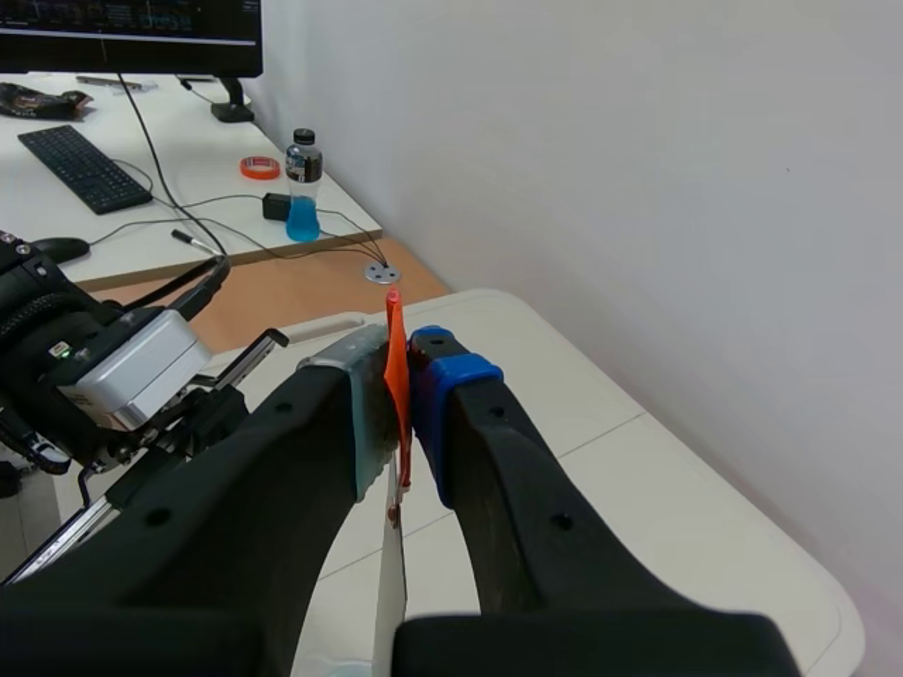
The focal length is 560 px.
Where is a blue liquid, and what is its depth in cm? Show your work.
Position in the image: (302, 226)
Endpoints: (303, 196), (303, 241)
Size in the image = 241 - 196 = 45 px
Actual size ≈ 9.1 cm
Distance = focal length · actual size / size in the image = 560 · 9.1 / 45 = 113.2 cm
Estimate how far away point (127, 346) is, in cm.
19.5
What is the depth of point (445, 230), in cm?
106.7
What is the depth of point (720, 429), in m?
0.701
